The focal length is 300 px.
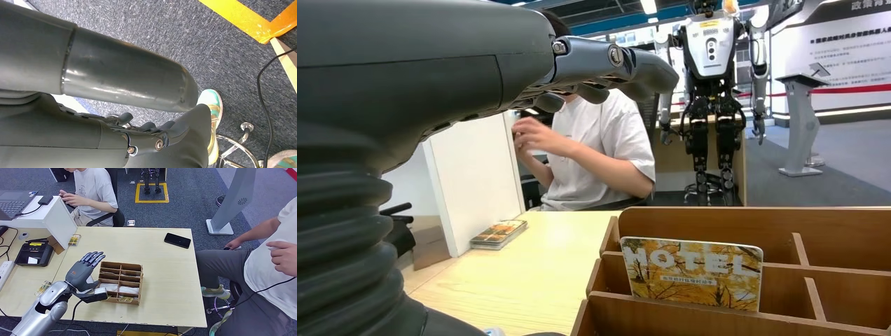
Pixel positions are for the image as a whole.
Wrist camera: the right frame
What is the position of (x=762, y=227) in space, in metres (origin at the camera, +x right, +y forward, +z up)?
(0.088, 0.158, -0.030)

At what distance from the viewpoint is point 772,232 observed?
0.513 ft

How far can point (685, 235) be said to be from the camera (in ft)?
0.568

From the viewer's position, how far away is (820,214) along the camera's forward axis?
147mm

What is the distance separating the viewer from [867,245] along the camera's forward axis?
14.3 centimetres

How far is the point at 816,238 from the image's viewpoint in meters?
0.150

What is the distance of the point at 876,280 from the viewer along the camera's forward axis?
12.1 centimetres

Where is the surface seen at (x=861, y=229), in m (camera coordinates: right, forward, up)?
(0.127, 0.143, -0.028)

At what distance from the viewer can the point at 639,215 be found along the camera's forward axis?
18.1cm

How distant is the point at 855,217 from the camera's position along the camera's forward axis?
14.3 cm
